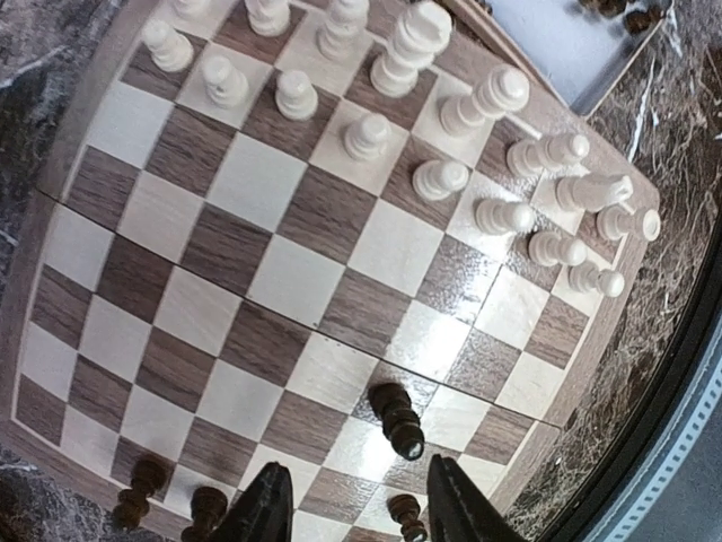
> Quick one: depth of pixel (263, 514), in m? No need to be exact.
0.07 metres.
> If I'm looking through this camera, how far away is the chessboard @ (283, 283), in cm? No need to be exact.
15 centimetres.
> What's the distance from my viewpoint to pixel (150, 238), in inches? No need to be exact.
6 inches.
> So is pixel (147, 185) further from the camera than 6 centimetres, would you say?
Yep.
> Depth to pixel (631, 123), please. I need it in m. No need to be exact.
0.18 metres.
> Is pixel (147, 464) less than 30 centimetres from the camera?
Yep.
